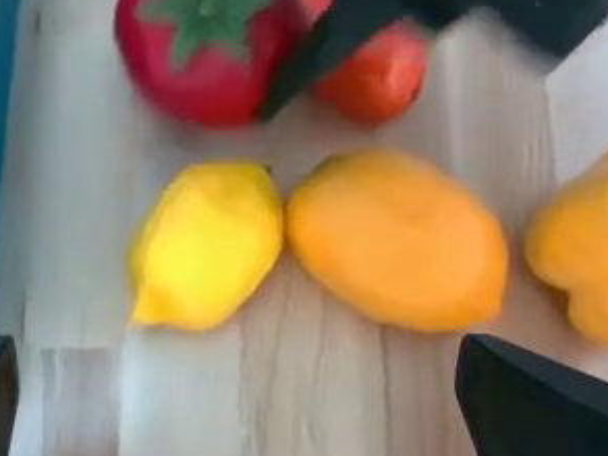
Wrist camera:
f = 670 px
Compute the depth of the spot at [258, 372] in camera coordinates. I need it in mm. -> The depth is 251 mm.
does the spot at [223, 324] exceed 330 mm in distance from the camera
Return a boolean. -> False
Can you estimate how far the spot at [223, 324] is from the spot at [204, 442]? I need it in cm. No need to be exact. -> Around 4 cm, point to point.
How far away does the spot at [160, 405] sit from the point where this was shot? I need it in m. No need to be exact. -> Around 0.24 m.
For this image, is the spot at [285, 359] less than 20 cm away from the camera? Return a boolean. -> False
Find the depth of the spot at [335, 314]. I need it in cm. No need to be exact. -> Close to 26 cm.
